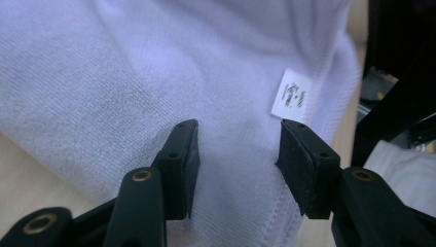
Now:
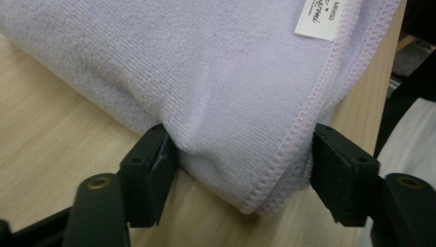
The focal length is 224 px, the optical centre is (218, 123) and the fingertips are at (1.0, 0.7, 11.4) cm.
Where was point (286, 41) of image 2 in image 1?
[262, 123]
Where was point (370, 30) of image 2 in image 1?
[332, 112]
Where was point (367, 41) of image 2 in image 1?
[330, 121]
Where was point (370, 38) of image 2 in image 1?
[332, 119]
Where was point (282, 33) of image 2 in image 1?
[259, 115]
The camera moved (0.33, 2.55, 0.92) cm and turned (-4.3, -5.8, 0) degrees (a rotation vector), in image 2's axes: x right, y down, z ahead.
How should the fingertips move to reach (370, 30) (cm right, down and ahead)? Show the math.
Match in image 1: (332, 112)
Lens distortion: small
Corrected for the turn = (332, 112) rotated by (4.3, 5.8, 0) degrees = (363, 94)
Parallax in y = 94 − 30 = 64 px
Pixels from centre = 94 − 123 = -29 px
Depth = (focal length × move down − pixels from centre × move ahead) / parallax = (224 × 2.55 − (-29) × 0.92) / 64 = (571.2 − (-26.68)) / 64 = 597.88 / 64 = 9.3 cm
Right of the camera = (x − centre x) × depth / focal length = (370 − 218) × 9.3 / 224 = 6.3 cm
Down from the camera = (y − centre y) × depth / focal length = (30 − 123) × 9.3 / 224 = -3.9 cm
Offset = (right, down, depth) − fingertips = (6.3, -3.9, 9.3) − (1.0, 0.7, 11.4) = (5.3, -4.6, -2.1) cm
Is that point where the fingertips would close? no
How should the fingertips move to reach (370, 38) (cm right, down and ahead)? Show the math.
Match in image 1: (332, 119)
Lens distortion: small
Corrected for the turn = (332, 119) rotated by (4.3, 5.8, 0) degrees = (363, 101)
Parallax in y = 101 − 38 = 63 px
Pixels from centre = 101 − 123 = -22 px
Depth = (focal length × move down − pixels from centre × move ahead) / parallax = (224 × 2.55 − (-22) × 0.92) / 63 = (571.2 − (-20.24)) / 63 = 591.44 / 63 = 9.4 cm
Right of the camera = (x − centre x) × depth / focal length = (370 − 218) × 9.4 / 224 = 6.4 cm
Down from the camera = (y − centre y) × depth / focal length = (38 − 123) × 9.4 / 224 = -3.6 cm
Offset = (right, down, depth) − fingertips = (6.4, -3.6, 9.4) − (1.0, 0.7, 11.4) = (5.4, -4.3, -2.0) cm
Is that point where the fingertips would close? no
